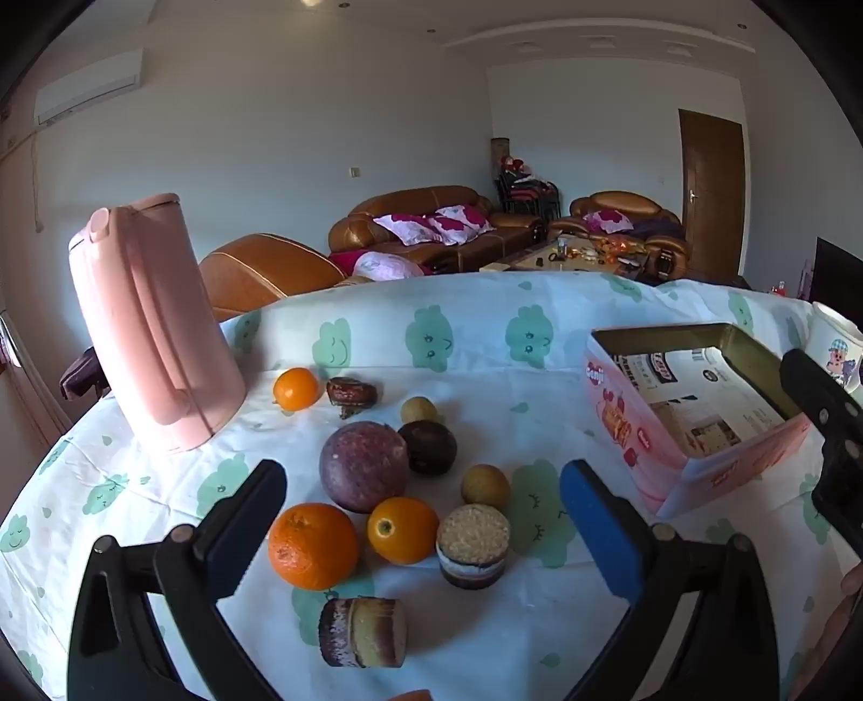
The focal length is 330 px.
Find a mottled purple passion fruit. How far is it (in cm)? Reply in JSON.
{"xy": [364, 466], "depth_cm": 15.6}
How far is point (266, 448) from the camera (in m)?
0.232
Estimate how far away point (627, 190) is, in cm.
308.8
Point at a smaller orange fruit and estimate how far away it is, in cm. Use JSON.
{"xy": [402, 529], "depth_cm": 13.4}
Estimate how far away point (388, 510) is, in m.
0.140
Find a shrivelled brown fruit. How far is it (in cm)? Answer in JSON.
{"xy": [352, 392], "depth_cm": 24.5}
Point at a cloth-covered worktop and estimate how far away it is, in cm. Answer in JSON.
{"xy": [485, 345], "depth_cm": 30.0}
